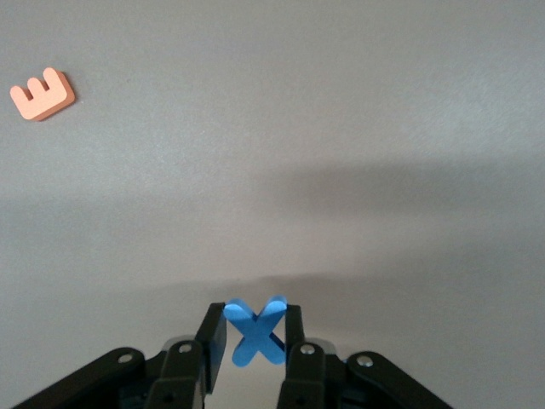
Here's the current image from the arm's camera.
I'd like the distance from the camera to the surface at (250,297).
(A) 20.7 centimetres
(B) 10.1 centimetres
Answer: A
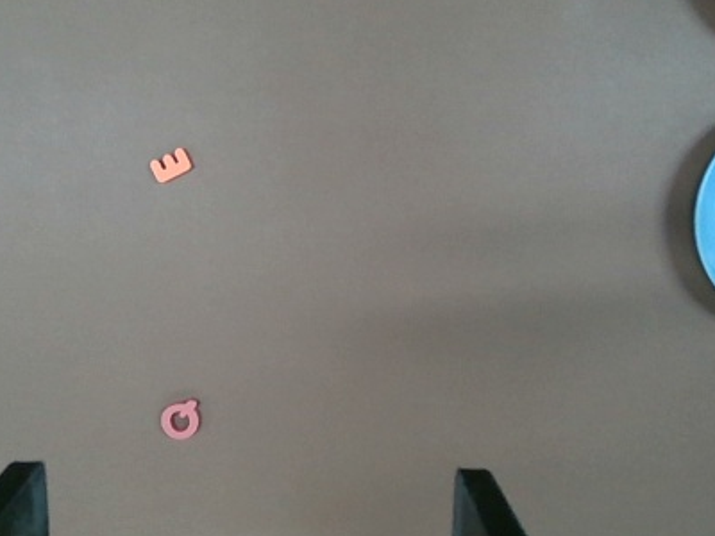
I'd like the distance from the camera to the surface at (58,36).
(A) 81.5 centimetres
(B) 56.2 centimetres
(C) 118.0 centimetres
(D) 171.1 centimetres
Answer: B
